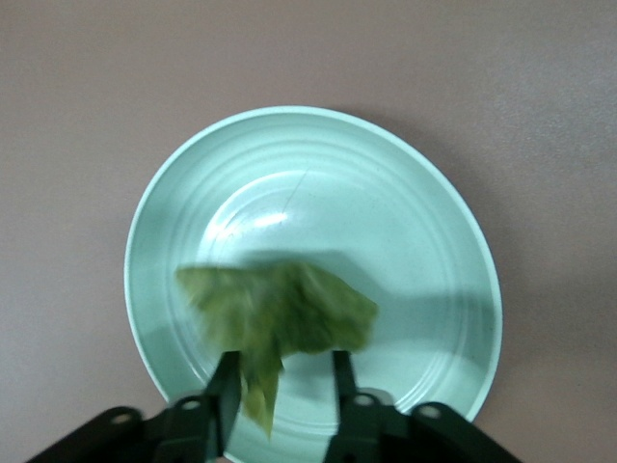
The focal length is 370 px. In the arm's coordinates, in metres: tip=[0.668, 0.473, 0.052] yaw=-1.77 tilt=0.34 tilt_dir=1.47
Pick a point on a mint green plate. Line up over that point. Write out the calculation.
Mint green plate: at (414, 212)
Going straight down, the gripper lands at: (303, 347)
Error right in the image ≈ 0.050 m
Error up in the image ≈ 0.066 m
Image right, in the arm's axes = (cos(yaw), sin(yaw)) = (cos(-1.77), sin(-1.77)) = (-0.198, -0.980)
Image up, in the arm's axes = (-sin(yaw), cos(yaw)) = (0.980, -0.198)
Move = error right * image right + error up * image up = 0.050 * (-0.198, -0.980) + 0.066 * (0.980, -0.198) = (0.055, -0.062) m
Goal = tip + move = (0.668, 0.473) + (0.055, -0.062) = (0.723, 0.411) m
Distance to move = sqrt(0.055^2 + (-0.062)^2) = 0.083 m
Lined up before the move (within 0.02 m)? 0.083 >= 0.02, so no
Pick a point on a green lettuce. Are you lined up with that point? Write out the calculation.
Green lettuce: at (280, 309)
Going straight down, the gripper lands at: (303, 347)
Error right in the image ≈ -0.010 m
Error up in the image ≈ 0.020 m
Image right, in the arm's axes = (cos(yaw), sin(yaw)) = (cos(-1.77), sin(-1.77)) = (-0.198, -0.980)
Image up, in the arm's axes = (-sin(yaw), cos(yaw)) = (0.980, -0.198)
Move = error right * image right + error up * image up = -0.010 * (-0.198, -0.980) + 0.020 * (0.980, -0.198) = (0.022, 0.006) m
Goal = tip + move = (0.668, 0.473) + (0.022, 0.006) = (0.690, 0.479) m
Distance to move = sqrt(0.022^2 + 0.006^2) = 0.023 m
Lined up (within 0.02 m)? 0.023 >= 0.02, so no
